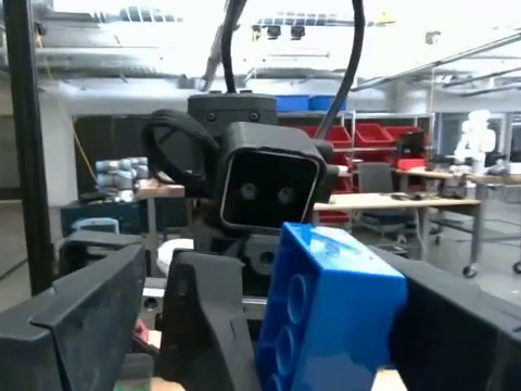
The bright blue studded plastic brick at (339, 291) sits 3.6cm from the gripper's fingertips.
